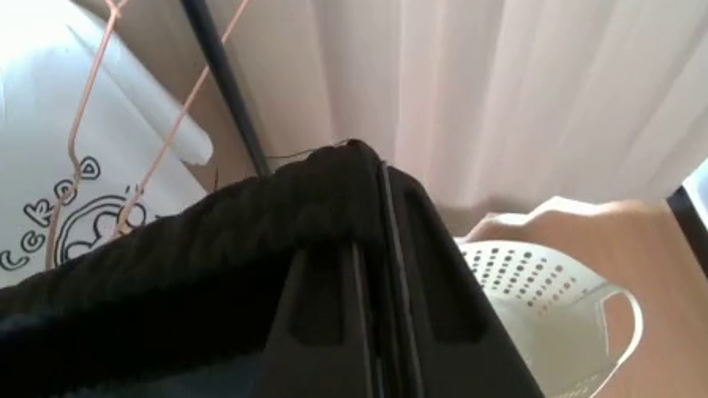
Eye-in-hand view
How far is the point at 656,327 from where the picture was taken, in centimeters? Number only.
136.9
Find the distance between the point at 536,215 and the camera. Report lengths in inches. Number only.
58.0
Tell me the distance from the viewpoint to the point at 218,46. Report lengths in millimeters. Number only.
427
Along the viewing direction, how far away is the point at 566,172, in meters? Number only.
1.283
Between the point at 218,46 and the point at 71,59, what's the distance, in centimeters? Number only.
25.5
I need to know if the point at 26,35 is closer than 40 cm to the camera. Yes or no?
no
